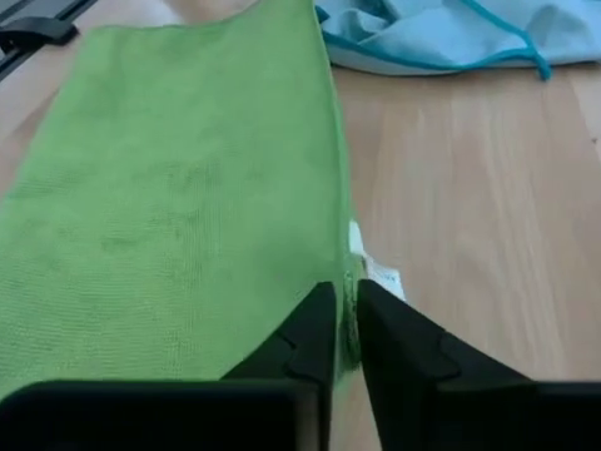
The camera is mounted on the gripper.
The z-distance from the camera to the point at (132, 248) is 200 millimeters.
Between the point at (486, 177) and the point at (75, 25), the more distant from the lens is the point at (75, 25).
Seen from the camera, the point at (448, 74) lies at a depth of 312 millimeters.
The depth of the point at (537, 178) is 244 millimeters.
